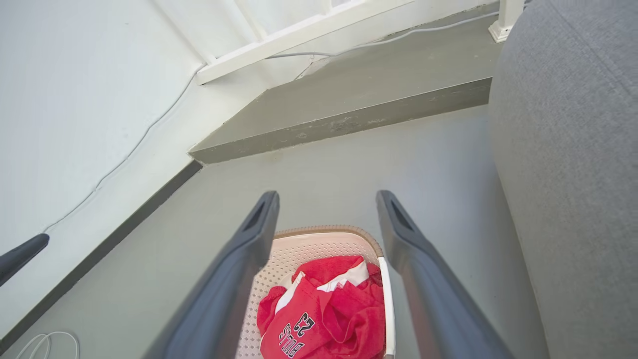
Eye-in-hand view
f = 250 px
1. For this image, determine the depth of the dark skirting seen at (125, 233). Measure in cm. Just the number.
86.7
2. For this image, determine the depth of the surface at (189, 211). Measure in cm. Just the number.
78.1
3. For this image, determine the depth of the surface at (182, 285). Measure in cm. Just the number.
61.1
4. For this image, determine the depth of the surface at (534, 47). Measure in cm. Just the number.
22.8
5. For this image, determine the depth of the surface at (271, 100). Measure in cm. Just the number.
82.6
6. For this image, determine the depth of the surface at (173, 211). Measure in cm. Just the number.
82.3
